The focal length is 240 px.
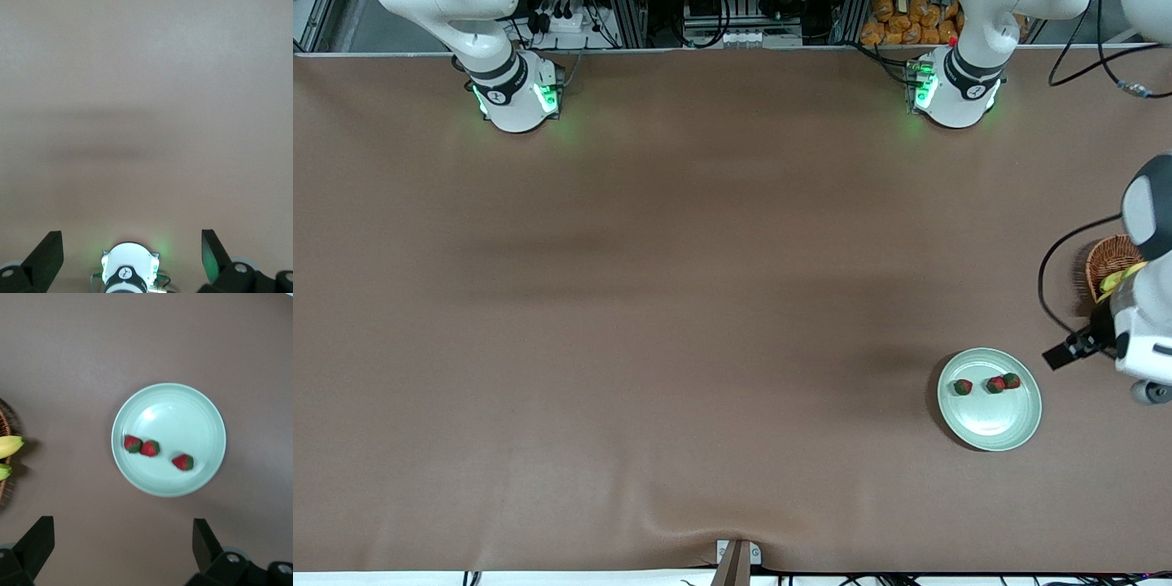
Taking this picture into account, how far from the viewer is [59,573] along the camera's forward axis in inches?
19.05

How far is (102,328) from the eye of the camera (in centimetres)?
42.6

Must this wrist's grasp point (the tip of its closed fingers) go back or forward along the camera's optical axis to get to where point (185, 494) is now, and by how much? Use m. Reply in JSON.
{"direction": "forward", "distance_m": 0.256}

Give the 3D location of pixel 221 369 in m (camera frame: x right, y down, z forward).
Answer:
(0.131, -0.124, 0.419)

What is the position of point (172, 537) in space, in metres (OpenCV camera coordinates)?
(0.050, 0.189, 0.457)

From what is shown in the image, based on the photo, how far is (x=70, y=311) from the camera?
1.398 ft

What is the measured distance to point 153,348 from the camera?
1.389 feet

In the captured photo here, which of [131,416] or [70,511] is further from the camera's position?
[70,511]

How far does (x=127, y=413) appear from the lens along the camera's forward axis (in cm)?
42.3

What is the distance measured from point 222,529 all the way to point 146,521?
144 mm

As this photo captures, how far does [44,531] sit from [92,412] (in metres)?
0.33

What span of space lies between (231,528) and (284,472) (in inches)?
5.54

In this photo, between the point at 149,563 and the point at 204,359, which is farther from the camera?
the point at 149,563

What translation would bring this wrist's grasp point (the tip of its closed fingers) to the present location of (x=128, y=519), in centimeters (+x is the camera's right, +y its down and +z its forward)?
(-2.0, 9.3, 29.7)

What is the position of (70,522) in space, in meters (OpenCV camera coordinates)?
(-0.154, 0.167, 0.470)

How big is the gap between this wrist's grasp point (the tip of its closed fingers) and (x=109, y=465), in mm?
295

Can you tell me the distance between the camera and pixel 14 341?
1.440 ft

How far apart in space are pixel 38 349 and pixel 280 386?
1.454 ft

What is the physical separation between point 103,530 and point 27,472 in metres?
0.19

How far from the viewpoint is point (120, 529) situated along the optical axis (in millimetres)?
464

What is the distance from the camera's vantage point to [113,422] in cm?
44.3

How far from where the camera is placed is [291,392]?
0.41 meters

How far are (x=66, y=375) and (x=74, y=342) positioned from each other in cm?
6.1

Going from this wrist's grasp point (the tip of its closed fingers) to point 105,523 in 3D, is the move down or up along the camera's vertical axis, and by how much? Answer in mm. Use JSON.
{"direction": "down", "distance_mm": 103}

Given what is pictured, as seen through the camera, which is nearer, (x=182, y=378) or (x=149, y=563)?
(x=182, y=378)
